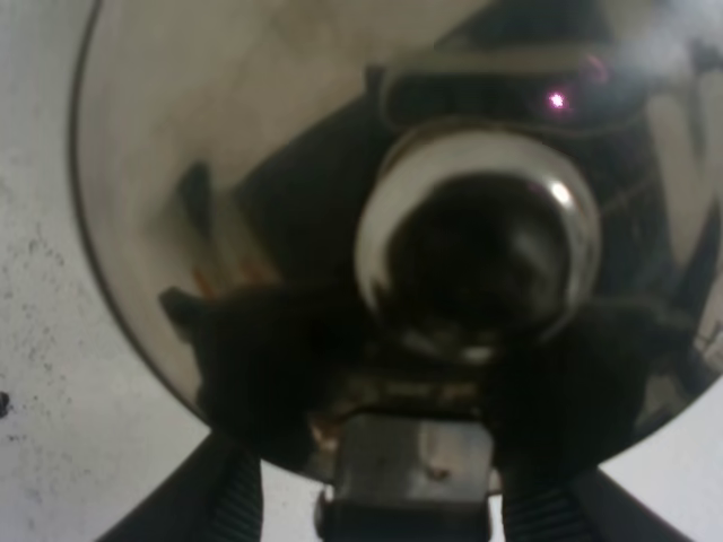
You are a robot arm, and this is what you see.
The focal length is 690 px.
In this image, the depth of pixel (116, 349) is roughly 0.173 meters.
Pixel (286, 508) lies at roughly 0.187 meters from the camera.
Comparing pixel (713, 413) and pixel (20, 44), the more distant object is pixel (713, 413).
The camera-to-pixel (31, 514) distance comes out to 0.188 meters.
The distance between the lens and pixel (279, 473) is 0.184 meters.
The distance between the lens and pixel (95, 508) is 0.187 meters.
